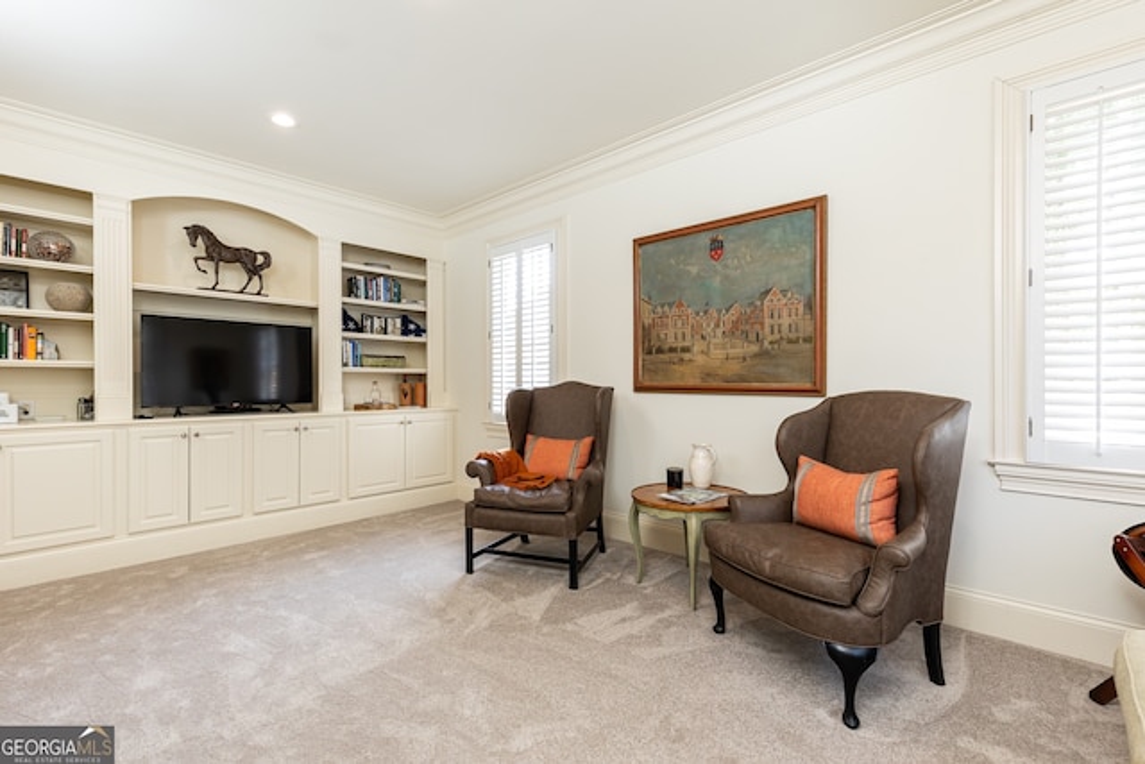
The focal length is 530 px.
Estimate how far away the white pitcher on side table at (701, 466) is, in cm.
303.7
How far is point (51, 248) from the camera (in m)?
3.318
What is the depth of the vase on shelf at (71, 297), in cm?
335.7
